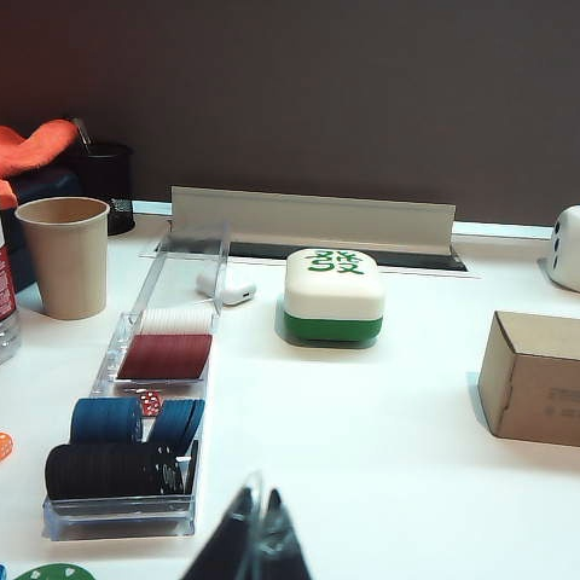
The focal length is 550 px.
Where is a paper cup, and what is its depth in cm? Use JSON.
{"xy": [65, 228], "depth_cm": 44.4}
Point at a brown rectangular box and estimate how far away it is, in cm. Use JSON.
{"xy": [568, 381], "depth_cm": 35.8}
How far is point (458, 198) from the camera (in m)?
0.747
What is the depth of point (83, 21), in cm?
64.5
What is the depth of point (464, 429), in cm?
38.6
